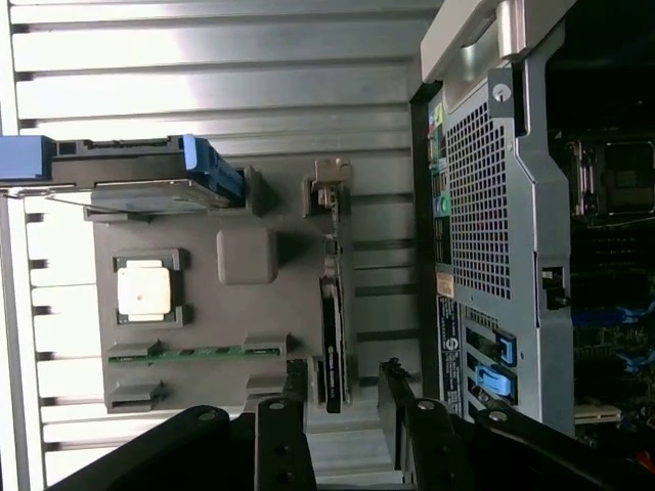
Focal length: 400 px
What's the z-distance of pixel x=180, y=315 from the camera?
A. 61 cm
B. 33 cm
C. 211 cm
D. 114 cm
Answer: B. 33 cm
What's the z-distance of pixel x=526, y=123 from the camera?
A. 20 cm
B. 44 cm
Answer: A. 20 cm
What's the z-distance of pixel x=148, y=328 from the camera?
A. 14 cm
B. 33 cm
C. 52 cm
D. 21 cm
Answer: B. 33 cm
